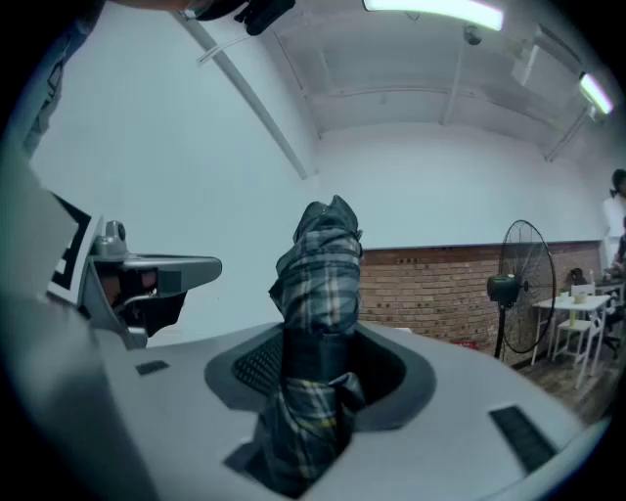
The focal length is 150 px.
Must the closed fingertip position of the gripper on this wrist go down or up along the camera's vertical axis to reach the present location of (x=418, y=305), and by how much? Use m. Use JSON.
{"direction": "down", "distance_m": 0.462}

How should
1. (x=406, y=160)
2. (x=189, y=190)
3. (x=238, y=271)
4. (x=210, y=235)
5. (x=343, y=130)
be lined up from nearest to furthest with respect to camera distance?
1. (x=189, y=190)
2. (x=210, y=235)
3. (x=238, y=271)
4. (x=406, y=160)
5. (x=343, y=130)

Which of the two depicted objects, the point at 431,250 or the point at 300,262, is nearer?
the point at 300,262

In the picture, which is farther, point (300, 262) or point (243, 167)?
point (243, 167)

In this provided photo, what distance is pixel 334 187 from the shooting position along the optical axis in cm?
154.5

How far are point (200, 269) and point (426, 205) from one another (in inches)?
63.48

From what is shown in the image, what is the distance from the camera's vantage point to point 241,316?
675 millimetres

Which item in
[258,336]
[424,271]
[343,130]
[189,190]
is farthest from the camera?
[343,130]

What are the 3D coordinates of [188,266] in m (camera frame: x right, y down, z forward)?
(-0.118, 0.016, 0.111)

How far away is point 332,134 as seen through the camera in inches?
70.11

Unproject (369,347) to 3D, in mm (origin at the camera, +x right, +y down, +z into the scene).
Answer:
(31, 58, 75)

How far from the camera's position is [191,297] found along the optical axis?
452mm

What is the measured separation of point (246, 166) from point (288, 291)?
925mm

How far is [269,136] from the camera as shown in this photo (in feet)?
3.103

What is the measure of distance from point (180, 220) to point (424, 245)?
159.7 centimetres

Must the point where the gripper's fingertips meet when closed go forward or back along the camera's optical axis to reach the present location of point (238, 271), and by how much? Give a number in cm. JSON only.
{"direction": "forward", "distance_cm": 58.7}

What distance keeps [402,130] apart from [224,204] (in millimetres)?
2181

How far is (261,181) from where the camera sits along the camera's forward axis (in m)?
0.883

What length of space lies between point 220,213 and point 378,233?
1209mm

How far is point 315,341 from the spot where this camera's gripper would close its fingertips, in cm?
2.6

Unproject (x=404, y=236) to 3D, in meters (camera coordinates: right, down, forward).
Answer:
(0.782, -0.115, 1.189)

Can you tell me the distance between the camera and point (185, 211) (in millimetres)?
448

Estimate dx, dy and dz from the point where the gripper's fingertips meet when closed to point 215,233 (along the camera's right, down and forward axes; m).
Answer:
(-0.439, -0.124, 0.476)

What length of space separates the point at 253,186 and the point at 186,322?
0.777 m

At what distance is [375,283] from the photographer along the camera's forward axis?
1.328 m

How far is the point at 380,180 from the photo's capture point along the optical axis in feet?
4.528

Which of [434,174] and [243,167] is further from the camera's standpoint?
[434,174]
